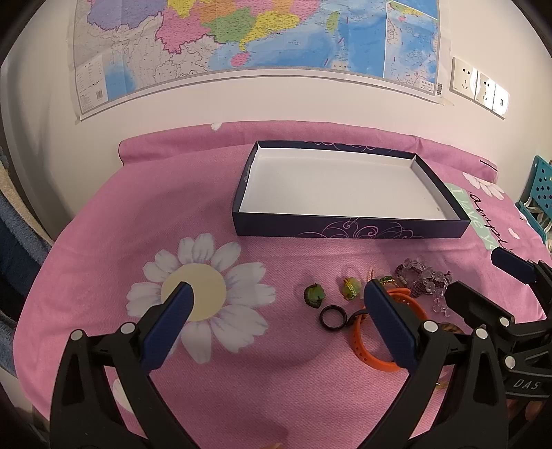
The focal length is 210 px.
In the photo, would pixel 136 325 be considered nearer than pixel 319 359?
Yes

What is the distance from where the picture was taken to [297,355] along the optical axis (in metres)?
0.13

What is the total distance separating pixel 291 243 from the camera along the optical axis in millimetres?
215

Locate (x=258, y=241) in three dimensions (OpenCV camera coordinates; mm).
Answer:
(-19, 20, 216)

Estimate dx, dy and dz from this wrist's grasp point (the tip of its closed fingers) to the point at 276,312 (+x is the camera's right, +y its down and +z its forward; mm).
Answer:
(-1, 37, 29)

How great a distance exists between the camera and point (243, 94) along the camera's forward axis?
1.178 ft

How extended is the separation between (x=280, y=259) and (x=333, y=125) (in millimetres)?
312

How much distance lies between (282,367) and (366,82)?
45.8 cm

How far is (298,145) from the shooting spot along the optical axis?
0.34 metres

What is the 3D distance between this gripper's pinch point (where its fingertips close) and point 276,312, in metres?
0.05

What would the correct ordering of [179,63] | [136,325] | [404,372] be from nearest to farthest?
1. [136,325]
2. [404,372]
3. [179,63]

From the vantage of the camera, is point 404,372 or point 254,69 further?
point 254,69

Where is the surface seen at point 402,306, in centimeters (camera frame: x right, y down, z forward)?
(5.6, 3.8, 7.9)

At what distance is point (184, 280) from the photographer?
0.586ft

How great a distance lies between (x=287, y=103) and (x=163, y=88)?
0.27 metres

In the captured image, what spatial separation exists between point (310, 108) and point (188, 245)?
1.104ft

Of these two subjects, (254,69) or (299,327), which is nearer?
(299,327)

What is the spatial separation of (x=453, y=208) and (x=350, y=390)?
10.71 inches

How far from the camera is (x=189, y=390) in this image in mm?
107

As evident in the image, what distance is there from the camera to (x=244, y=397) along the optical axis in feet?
0.35

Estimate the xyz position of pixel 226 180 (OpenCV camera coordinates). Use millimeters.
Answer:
(-74, -62, 299)

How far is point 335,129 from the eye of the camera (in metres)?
0.38

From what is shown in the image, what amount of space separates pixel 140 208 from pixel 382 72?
1.604ft

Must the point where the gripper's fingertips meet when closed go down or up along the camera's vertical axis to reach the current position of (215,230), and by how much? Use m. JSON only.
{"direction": "up", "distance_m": 0.027}

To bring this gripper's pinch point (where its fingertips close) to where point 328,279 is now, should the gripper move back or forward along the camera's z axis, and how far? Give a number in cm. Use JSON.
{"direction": "forward", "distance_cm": 5.2}

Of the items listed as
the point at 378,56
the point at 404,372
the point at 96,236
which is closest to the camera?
the point at 404,372

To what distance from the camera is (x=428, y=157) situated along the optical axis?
1.243 feet
